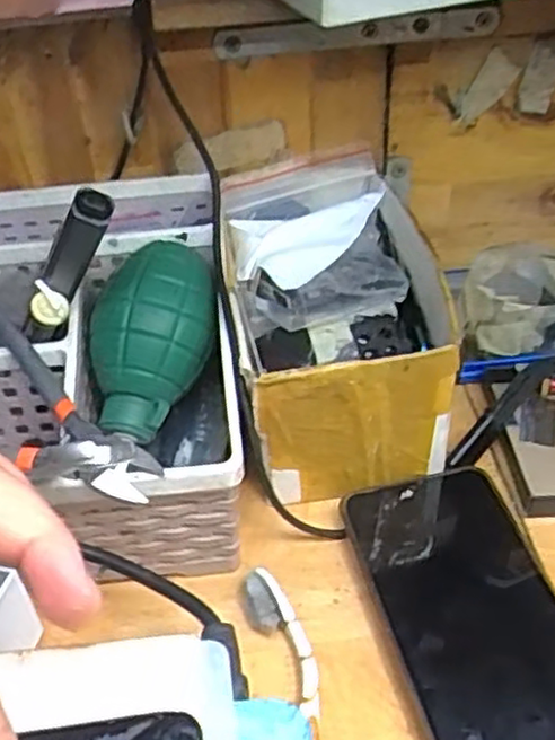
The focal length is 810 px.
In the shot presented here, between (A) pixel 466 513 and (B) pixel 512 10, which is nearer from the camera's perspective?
(B) pixel 512 10

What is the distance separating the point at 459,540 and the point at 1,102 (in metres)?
0.447

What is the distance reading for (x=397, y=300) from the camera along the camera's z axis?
418 millimetres

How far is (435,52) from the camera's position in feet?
1.429

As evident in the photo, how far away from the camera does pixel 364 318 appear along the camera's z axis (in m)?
0.424

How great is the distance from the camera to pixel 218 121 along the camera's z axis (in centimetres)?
46.2

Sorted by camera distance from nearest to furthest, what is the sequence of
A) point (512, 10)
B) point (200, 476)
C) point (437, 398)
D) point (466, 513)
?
1. point (200, 476)
2. point (437, 398)
3. point (512, 10)
4. point (466, 513)

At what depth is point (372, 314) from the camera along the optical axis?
424 millimetres

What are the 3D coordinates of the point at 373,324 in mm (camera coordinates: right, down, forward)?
(50, -24, 423)

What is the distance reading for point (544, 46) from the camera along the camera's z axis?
431 mm

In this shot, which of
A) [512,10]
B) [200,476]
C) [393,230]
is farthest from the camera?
[393,230]

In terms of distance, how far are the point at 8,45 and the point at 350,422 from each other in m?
0.263

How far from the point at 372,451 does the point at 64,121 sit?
24.9 cm

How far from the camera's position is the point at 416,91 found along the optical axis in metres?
0.452

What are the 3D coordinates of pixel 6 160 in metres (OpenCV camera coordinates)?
(-0.158, -0.122, 0.469)

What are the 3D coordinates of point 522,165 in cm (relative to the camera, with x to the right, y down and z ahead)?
(14.6, -12.2, 48.7)

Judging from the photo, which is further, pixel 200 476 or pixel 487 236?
pixel 487 236

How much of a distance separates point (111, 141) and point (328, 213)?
0.131 meters

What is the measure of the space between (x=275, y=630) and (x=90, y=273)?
8.01 inches

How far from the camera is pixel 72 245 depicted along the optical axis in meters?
0.333

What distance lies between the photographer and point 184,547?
37.1cm

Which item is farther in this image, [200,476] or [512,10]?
[512,10]
